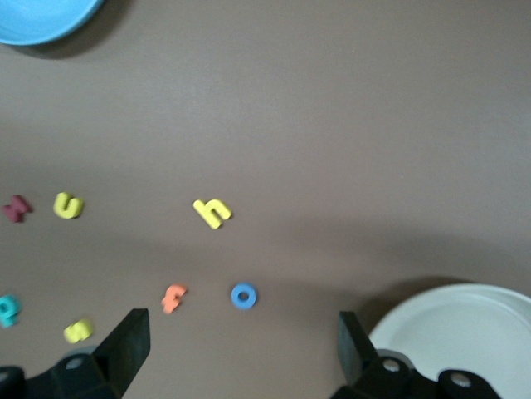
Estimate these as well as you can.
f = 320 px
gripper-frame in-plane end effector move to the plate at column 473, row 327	right by 20.4 cm and down by 7.4 cm
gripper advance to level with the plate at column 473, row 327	12.4 cm
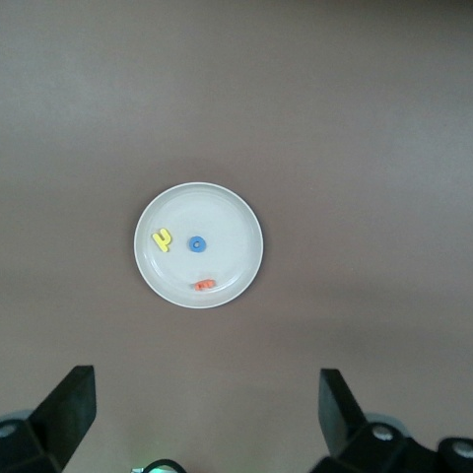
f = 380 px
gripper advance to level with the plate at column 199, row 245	44.5 cm
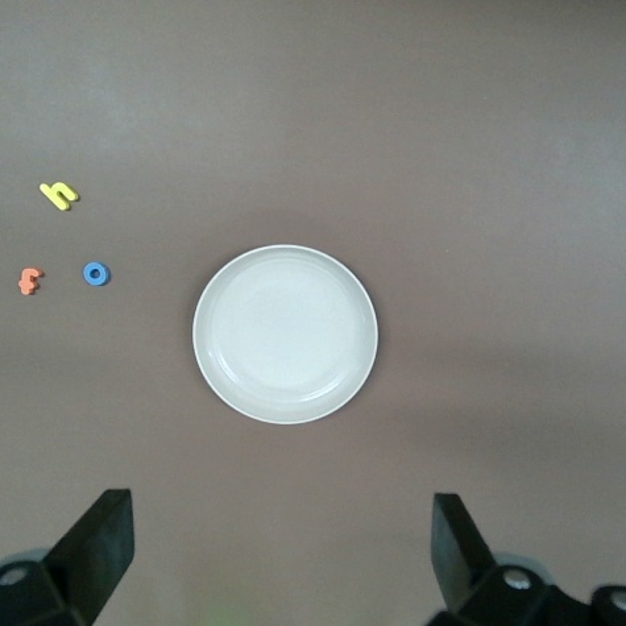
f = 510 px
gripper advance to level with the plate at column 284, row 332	40.5 cm
